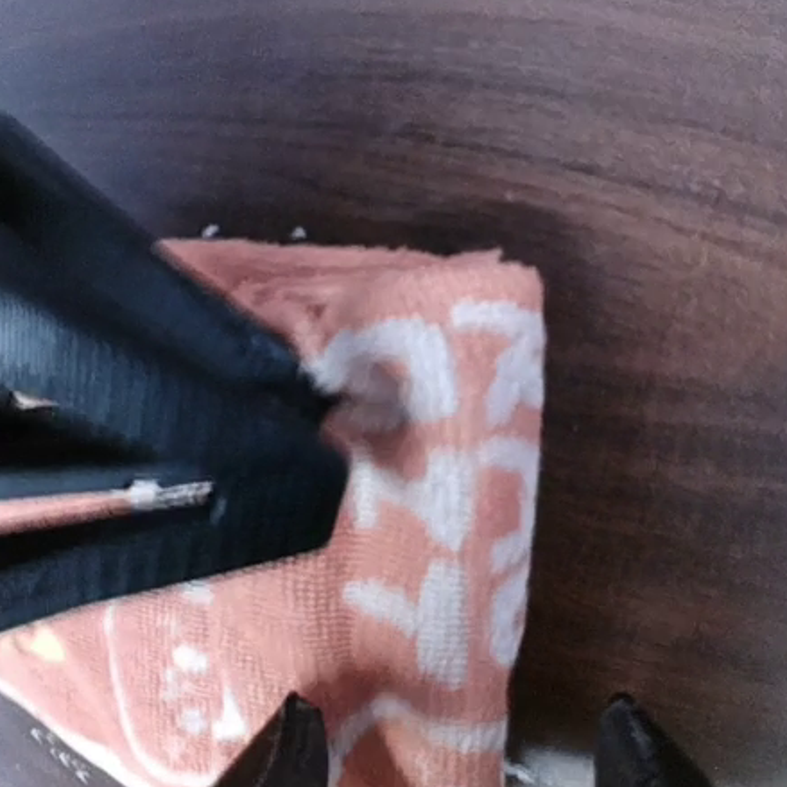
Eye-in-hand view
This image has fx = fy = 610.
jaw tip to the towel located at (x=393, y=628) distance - 2.7 cm
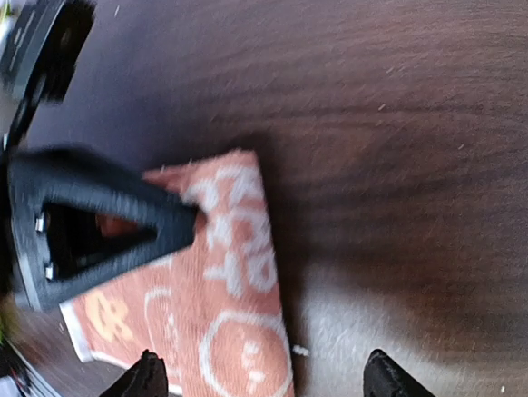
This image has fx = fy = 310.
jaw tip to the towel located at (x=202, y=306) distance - 4.7 cm
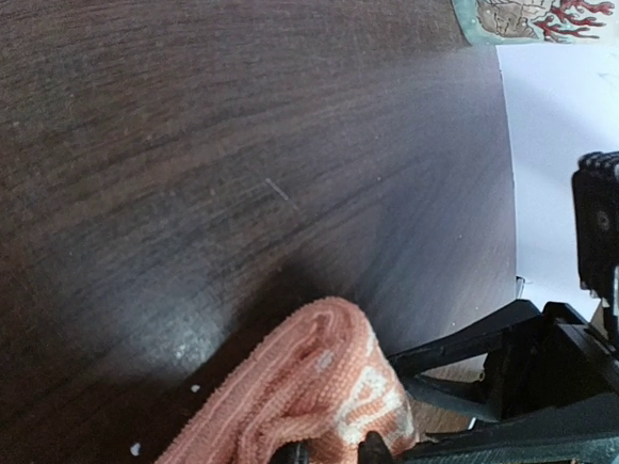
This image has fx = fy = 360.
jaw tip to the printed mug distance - 28.1 cm
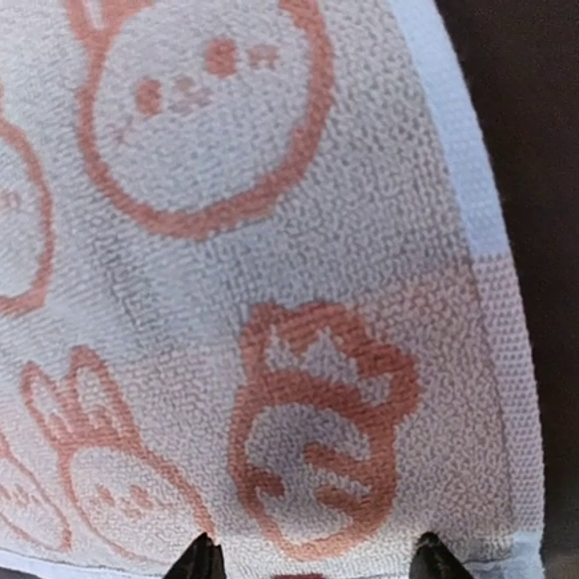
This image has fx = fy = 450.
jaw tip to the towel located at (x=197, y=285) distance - 6.5 cm
